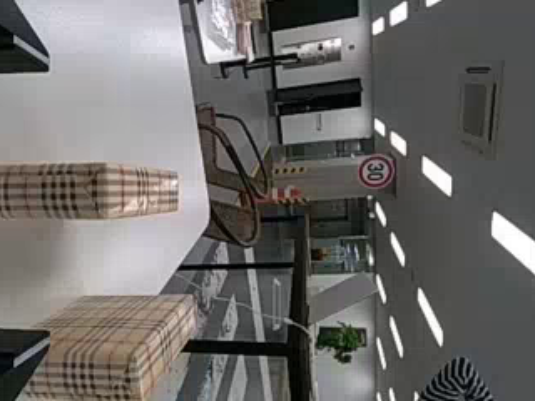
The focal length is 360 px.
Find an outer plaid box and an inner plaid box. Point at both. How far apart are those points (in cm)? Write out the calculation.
Outer plaid box: pixel (121, 343), depth ~ 22.0 cm
Inner plaid box: pixel (64, 192), depth ~ 20.1 cm
Gap in the image plane ~ 9.5 cm
Depth gap = 22.0 - 20.1 = 1.9 cm
Total distance = sqrt(gap in the image plane**2 + depth gap**2) = sqrt(9.5**2 + 1.9**2) = 9.7 cm
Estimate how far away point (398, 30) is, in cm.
664.1
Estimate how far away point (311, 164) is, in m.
8.14
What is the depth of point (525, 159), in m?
2.98
